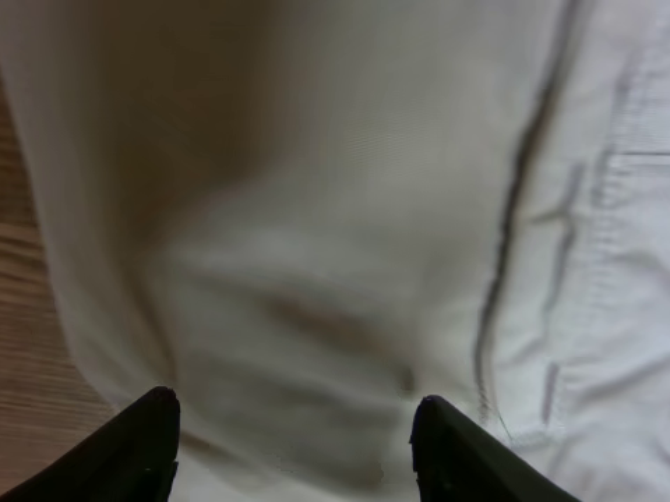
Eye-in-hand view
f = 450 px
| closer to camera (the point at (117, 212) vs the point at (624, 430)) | the point at (117, 212) |
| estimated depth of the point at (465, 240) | 0.167 m |
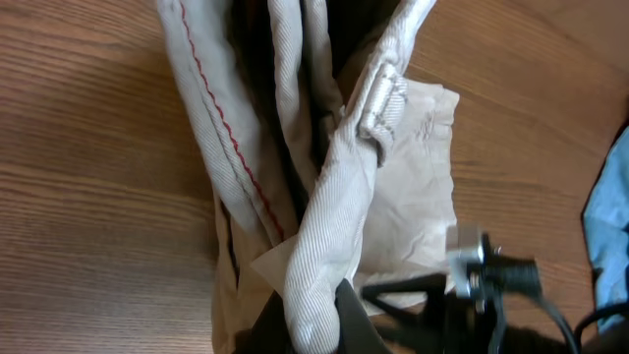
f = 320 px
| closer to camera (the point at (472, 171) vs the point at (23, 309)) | the point at (23, 309) |
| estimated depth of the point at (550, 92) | 0.521 m |
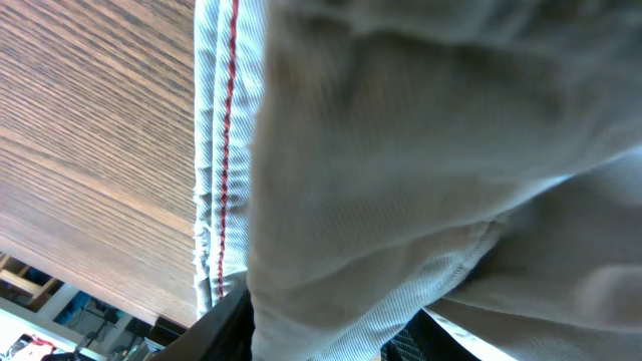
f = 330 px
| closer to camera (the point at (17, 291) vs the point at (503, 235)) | the point at (503, 235) |
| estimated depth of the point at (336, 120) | 0.066 m |
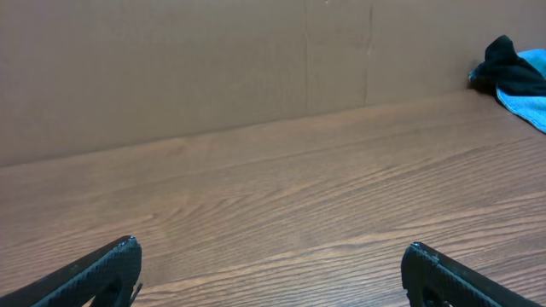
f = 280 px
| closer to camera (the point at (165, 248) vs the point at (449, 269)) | the point at (449, 269) |
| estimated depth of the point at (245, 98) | 0.598 m |
